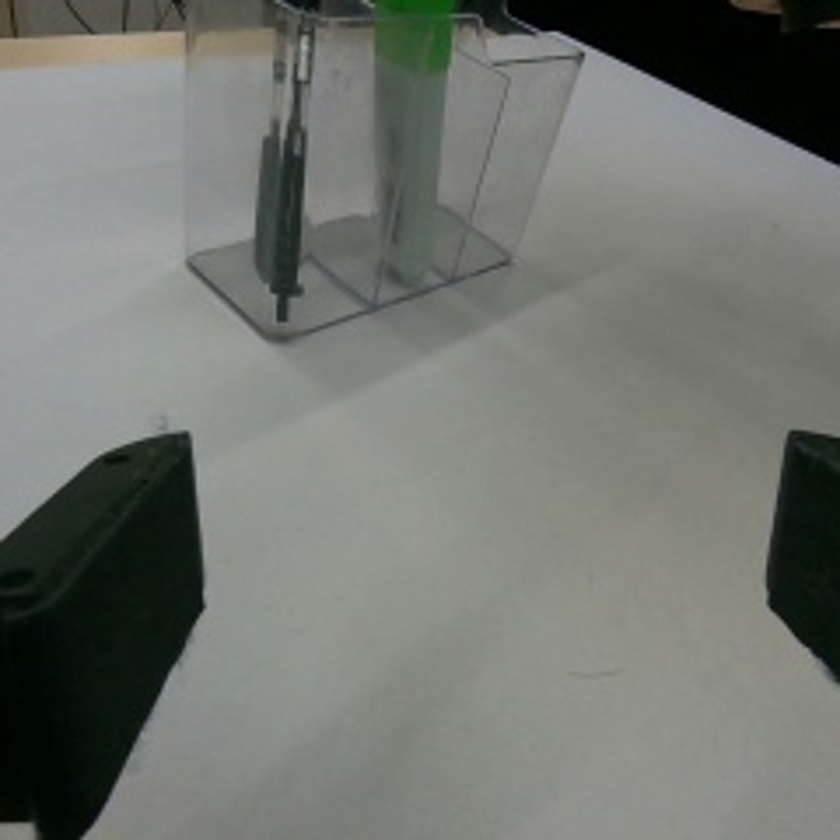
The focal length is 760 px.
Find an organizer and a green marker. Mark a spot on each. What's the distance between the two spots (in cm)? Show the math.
Organizer: pixel (379, 110), depth ≈ 21.5 cm
Green marker: pixel (425, 103), depth ≈ 22.6 cm
Difference in the image plane ≈ 1.4 cm
Depth difference = 22.6 − 21.5 = 1.1 cm
Straight-line distance = √(difference in the image plane² + depth difference²) = √(1.4² + 1.1²) = 1.8 cm
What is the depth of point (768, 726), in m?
0.182
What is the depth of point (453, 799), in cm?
15.4
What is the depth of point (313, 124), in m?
0.203
